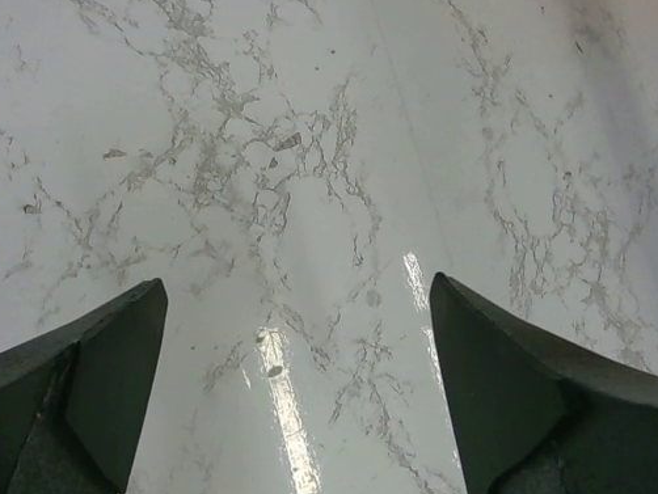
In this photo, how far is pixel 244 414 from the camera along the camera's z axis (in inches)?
13.44

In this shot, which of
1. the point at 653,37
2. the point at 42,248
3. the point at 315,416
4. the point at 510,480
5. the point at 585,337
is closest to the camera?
the point at 510,480

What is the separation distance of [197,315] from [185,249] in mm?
45

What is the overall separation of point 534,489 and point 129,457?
0.087 m

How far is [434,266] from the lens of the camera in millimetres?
421

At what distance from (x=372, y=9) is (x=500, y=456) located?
16.51 inches

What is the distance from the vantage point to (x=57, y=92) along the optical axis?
12.81 inches

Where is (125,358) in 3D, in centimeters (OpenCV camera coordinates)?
(-4.6, 2.5, 11.4)

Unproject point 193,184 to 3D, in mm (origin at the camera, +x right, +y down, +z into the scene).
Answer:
(-95, -44, 353)

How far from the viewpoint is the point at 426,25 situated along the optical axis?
0.462 meters

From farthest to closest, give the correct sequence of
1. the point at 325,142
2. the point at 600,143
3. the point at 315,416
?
the point at 600,143, the point at 325,142, the point at 315,416

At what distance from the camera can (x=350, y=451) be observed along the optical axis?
0.367 metres

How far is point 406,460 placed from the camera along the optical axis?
0.383 m

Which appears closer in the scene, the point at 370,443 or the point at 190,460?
the point at 190,460

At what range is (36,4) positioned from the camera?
0.329m

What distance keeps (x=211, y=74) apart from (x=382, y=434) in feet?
0.957

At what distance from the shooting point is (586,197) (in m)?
0.504

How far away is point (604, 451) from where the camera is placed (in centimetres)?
6.7

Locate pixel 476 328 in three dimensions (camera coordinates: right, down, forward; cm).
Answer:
(3.2, 1.7, 11.3)

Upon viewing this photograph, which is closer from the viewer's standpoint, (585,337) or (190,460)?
(190,460)

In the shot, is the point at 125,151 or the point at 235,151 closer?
the point at 125,151

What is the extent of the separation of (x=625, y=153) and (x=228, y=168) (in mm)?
419

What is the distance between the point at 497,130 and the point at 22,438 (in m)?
0.467
